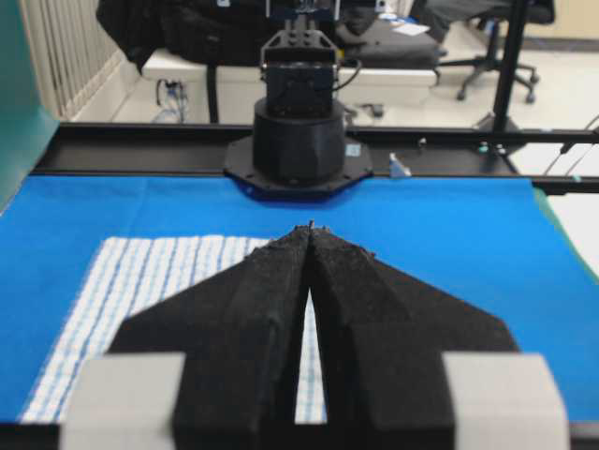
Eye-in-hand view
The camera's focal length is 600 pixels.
lens-to-spot at (205,224) distance: 72.5 cm
distance the spot at (461,205) to the spot at (512,293): 18.5 cm
the spot at (146,282) camera distance: 62.1 cm
the spot at (484,150) camera range: 92.5 cm
the spot at (414,250) observed depth: 68.0 cm
estimated 3D distance, the spot at (146,282) to the spot at (141,163): 29.6 cm
